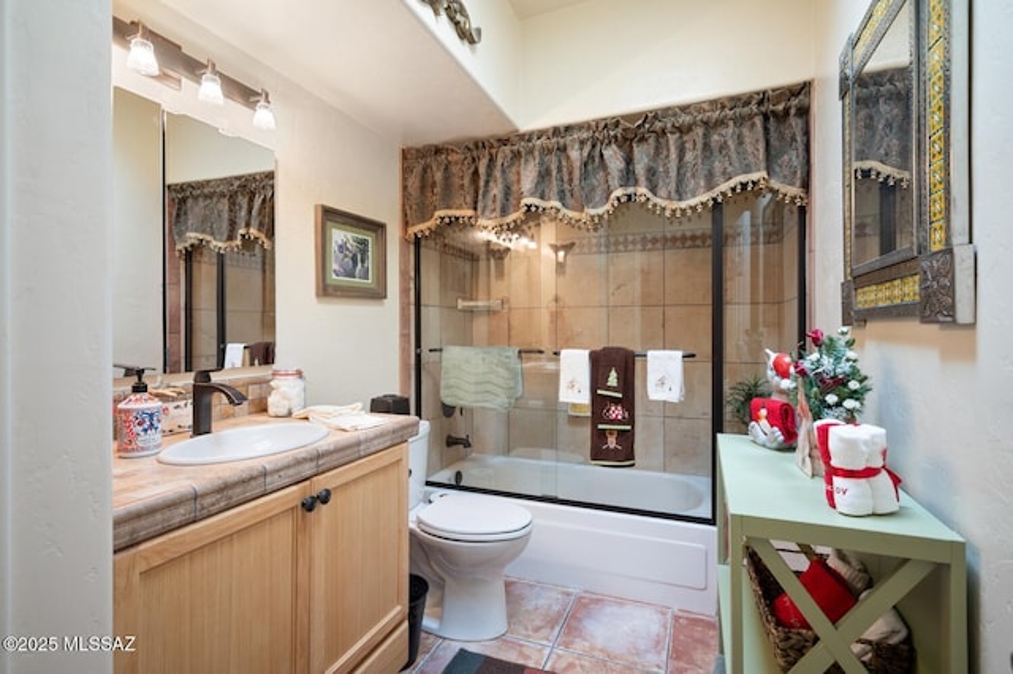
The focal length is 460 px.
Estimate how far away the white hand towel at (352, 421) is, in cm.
155.5
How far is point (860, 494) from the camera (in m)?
0.865
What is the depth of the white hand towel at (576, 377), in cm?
231.2
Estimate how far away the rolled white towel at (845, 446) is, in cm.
87.5
